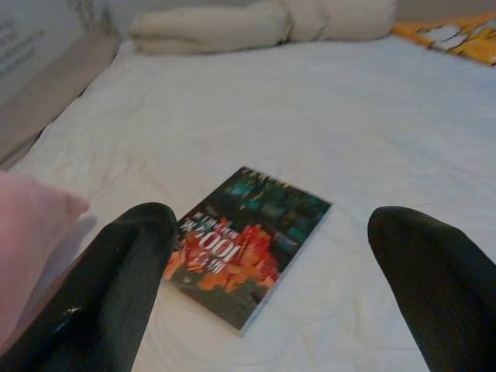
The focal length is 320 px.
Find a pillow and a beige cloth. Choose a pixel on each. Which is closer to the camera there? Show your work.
Pillow: at (39, 213), depth: about 30.2 cm
Beige cloth: at (269, 22), depth: about 96.2 cm
Compare the depths: 30.2 < 96.2
Closer: pillow
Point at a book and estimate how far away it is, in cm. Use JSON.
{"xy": [242, 238], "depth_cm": 37.0}
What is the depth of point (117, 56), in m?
1.01
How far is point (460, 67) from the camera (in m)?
0.82
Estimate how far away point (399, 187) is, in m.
0.45
